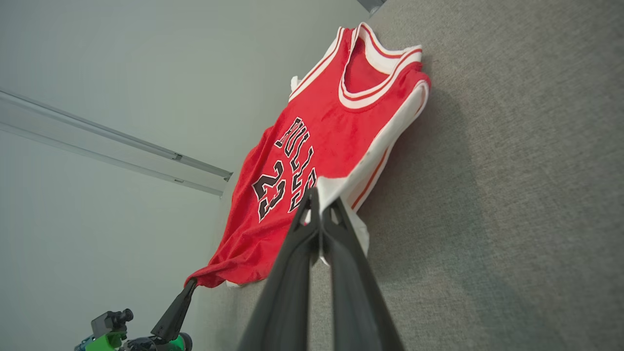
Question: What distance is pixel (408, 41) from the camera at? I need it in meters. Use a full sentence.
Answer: The estimated depth of pixel (408, 41) from the camera is 0.208 m.

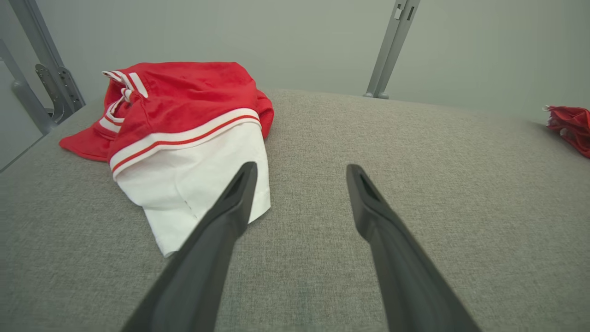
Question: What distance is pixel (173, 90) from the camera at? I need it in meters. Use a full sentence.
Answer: The estimated depth of pixel (173, 90) from the camera is 0.259 m.

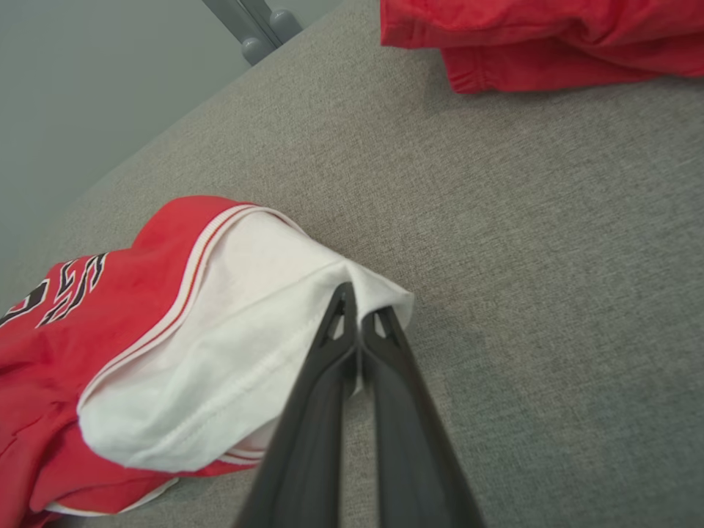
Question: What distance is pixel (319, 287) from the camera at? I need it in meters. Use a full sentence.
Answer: The estimated depth of pixel (319, 287) from the camera is 0.107 m.

